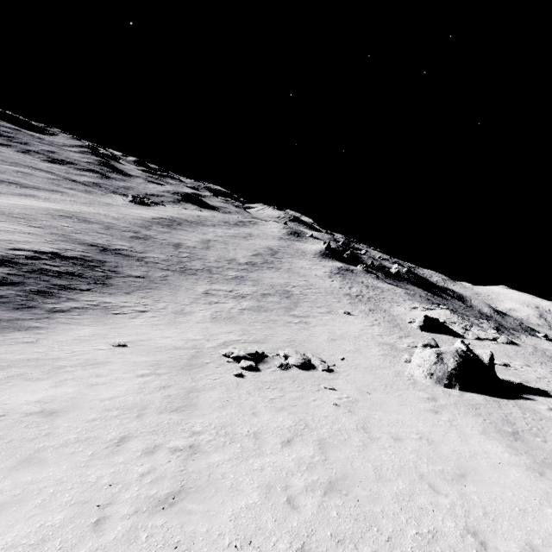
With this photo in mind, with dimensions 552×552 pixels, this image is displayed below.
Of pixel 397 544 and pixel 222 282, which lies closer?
pixel 397 544

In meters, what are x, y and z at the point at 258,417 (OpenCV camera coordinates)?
(-0.68, 5.45, 10.61)

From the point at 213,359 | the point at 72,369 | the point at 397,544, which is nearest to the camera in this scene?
the point at 397,544

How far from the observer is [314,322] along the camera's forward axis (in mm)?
32281

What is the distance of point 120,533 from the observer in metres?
5.62

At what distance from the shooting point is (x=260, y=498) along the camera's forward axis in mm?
6809

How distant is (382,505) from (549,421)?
1216 centimetres

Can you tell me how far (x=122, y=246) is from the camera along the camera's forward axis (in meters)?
42.9

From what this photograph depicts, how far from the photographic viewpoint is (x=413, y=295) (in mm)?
68438

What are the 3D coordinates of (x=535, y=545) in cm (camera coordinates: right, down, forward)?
(585, 609, 623)

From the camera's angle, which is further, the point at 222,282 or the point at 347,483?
the point at 222,282

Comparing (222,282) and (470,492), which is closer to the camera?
(470,492)

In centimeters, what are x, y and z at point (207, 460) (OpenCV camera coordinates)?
(-199, 534, 800)

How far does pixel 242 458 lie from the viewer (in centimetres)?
821

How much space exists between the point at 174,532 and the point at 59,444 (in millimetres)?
4806

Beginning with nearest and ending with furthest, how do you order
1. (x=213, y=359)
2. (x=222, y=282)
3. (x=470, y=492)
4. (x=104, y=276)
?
(x=470, y=492) < (x=213, y=359) < (x=104, y=276) < (x=222, y=282)

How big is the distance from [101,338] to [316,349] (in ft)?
48.4

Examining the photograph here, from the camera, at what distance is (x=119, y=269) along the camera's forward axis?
32875 mm

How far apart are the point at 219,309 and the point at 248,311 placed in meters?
3.39

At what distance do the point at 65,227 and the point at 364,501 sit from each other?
162ft

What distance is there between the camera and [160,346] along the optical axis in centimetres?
1750

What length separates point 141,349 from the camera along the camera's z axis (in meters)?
16.4

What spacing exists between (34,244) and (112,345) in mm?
22145
